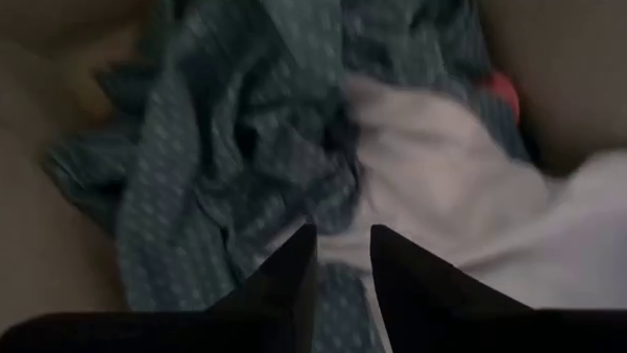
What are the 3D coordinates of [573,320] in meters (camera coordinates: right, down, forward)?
(0.028, 0.015, 0.036)

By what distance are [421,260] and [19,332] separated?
7.0 cm

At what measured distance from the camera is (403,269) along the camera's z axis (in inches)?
3.00

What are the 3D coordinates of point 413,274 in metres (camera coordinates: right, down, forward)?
(0.021, 0.021, 0.072)

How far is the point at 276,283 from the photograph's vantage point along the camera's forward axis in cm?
6.6

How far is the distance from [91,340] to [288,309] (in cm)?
2.9

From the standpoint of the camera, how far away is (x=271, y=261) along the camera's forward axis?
7.7 cm

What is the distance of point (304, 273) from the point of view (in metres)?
0.071

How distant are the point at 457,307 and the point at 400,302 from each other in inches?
0.91

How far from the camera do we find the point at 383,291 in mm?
91

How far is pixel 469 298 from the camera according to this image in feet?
0.199

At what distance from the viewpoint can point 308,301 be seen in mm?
77

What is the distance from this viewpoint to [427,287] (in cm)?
6.6
